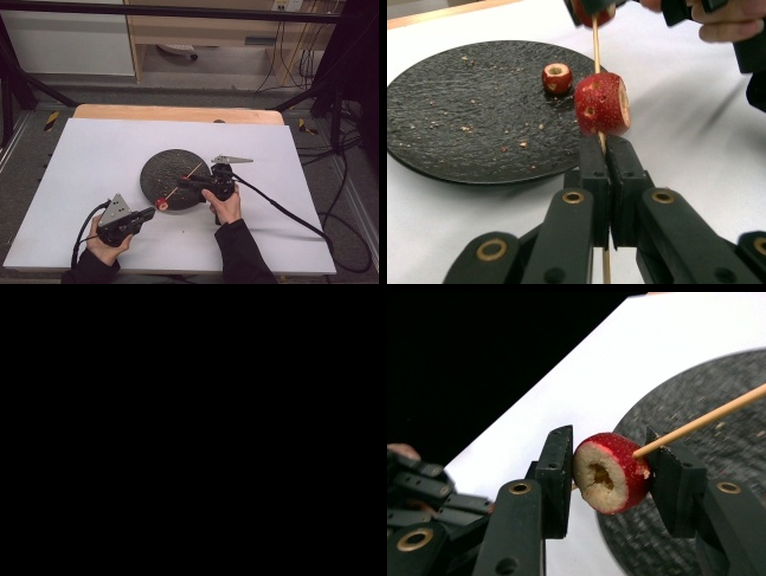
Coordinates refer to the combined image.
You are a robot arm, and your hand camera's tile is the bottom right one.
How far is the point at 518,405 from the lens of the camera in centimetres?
50.9

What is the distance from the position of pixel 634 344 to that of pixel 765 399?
243 mm

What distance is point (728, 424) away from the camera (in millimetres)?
192

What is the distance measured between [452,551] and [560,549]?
0.18 metres

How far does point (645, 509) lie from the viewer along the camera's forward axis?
18.6 centimetres

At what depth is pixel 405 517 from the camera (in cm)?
17.0

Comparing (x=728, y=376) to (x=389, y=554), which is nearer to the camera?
(x=389, y=554)

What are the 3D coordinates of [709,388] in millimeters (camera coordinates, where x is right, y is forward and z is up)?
(117, 219, 40)

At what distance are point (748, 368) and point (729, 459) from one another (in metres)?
0.09

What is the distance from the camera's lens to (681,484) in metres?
0.07

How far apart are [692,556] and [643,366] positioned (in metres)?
0.25

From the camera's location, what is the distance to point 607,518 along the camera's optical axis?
0.19 m

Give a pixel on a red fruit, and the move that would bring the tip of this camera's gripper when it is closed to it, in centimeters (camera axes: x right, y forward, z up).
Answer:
(611, 472), offset (-0.3, -2.6, -0.7)

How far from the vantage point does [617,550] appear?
0.17 m

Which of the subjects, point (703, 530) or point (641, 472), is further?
point (641, 472)

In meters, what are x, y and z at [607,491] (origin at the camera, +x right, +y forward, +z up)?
(0.011, 0.091, -0.020)

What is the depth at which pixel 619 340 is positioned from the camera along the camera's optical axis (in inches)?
17.11

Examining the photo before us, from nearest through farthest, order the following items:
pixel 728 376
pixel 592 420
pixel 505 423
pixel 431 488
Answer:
pixel 431 488, pixel 728 376, pixel 592 420, pixel 505 423
